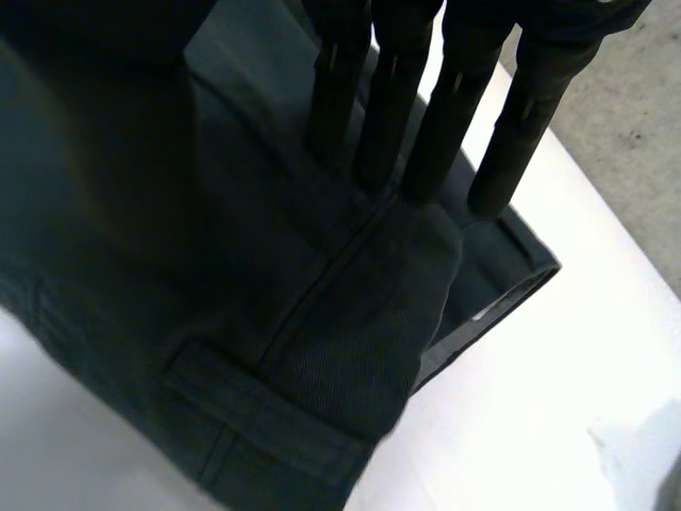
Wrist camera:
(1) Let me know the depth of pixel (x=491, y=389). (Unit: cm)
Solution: 25.8cm
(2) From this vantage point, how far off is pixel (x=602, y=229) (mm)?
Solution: 526mm
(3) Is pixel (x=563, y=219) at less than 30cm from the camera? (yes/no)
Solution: no
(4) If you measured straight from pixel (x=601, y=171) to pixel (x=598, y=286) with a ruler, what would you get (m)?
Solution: 0.248m
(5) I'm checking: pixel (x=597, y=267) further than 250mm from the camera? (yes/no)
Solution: yes
